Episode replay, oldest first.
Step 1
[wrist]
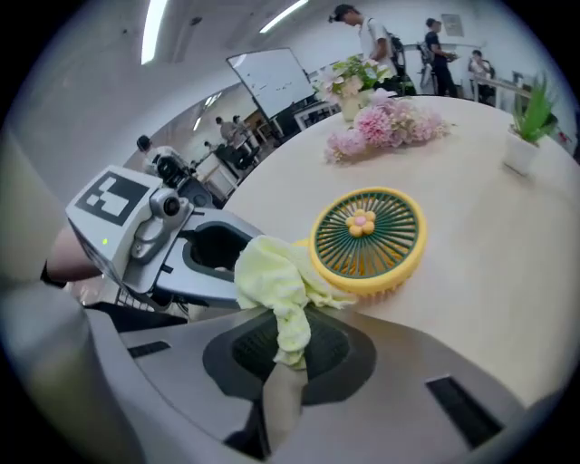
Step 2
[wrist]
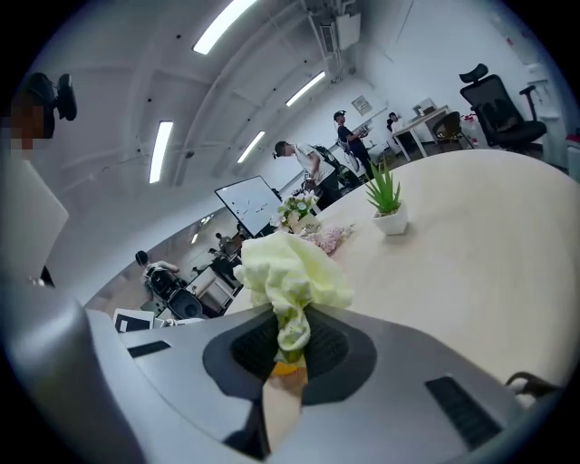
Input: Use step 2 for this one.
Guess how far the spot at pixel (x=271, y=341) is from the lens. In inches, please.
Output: Roughly 3.2 inches
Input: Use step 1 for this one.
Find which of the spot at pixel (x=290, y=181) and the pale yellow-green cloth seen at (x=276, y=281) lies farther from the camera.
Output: The spot at pixel (x=290, y=181)
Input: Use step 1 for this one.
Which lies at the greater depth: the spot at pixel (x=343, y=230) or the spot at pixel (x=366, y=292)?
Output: The spot at pixel (x=343, y=230)
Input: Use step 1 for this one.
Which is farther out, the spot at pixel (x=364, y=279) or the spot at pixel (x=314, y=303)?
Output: The spot at pixel (x=314, y=303)
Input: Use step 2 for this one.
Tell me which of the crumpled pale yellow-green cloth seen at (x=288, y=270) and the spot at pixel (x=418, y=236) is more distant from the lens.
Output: The spot at pixel (x=418, y=236)
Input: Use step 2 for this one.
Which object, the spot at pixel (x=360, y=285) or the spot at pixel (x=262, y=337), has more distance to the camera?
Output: The spot at pixel (x=360, y=285)
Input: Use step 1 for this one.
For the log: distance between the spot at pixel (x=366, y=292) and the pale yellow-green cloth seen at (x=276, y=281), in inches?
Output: Roughly 2.3 inches
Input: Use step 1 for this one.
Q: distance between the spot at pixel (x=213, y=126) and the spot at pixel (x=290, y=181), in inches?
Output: Roughly 189.0 inches
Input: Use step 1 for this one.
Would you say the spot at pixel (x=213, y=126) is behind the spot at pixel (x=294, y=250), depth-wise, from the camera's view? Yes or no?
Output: Yes
